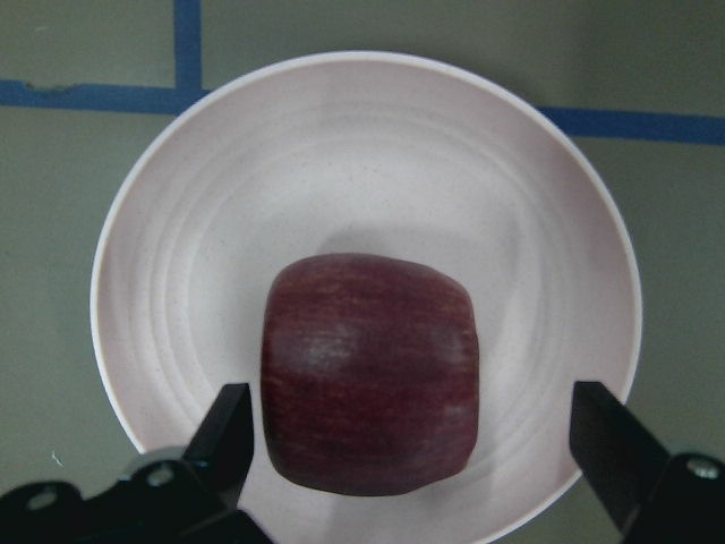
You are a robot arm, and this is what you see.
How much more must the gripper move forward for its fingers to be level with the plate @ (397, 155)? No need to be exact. 5 centimeters
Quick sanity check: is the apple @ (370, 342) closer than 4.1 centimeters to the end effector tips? Yes
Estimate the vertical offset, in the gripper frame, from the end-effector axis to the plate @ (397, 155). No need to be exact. Up by 7 centimeters
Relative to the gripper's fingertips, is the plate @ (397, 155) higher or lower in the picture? Higher
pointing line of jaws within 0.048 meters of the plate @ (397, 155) No
